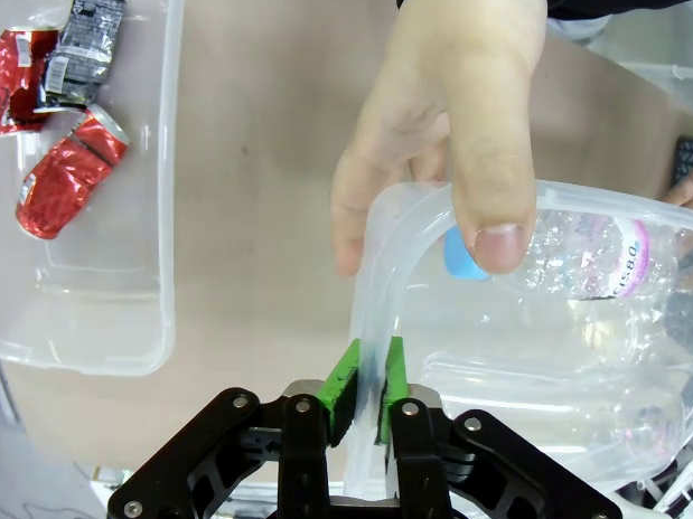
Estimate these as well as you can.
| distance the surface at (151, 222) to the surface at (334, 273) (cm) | 18.1 |
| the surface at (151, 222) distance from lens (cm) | 34.5 |
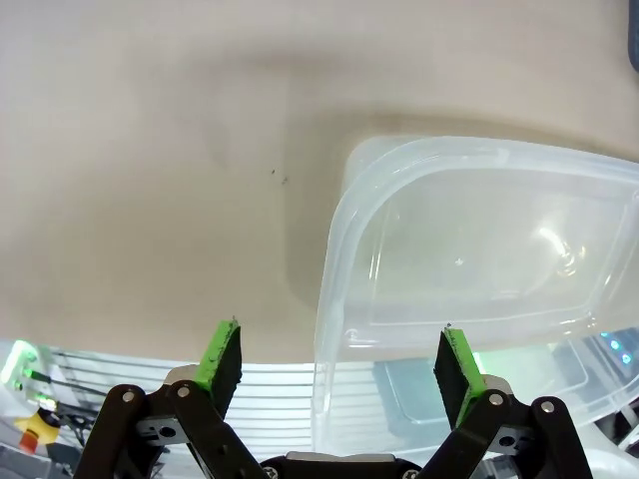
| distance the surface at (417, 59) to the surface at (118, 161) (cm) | 17.9 |
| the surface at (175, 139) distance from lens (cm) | 18.4 |
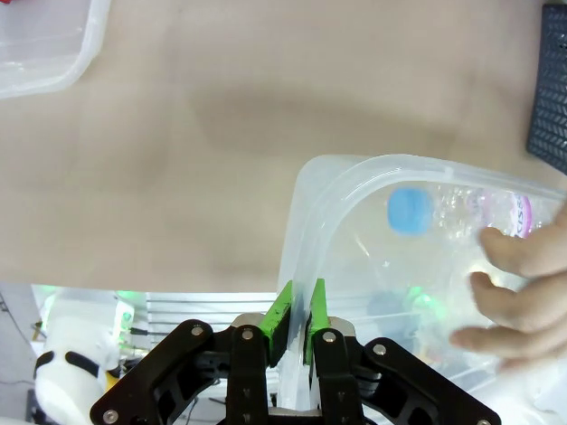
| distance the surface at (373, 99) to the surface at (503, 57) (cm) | 24.3 |
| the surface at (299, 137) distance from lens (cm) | 36.0 |
